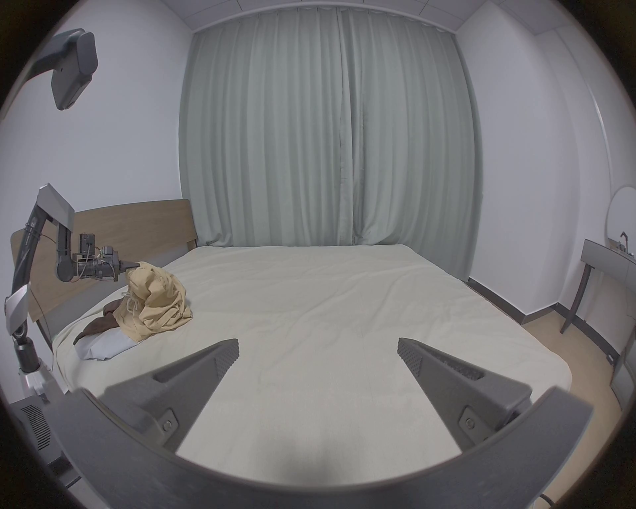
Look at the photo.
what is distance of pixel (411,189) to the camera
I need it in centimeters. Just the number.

127.1

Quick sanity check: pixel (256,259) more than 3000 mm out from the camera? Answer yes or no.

no

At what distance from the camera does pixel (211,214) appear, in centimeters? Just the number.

139.3

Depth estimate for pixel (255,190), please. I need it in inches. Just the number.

53.0

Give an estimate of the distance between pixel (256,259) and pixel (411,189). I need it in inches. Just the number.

53.0

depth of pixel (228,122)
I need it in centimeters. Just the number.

113.6

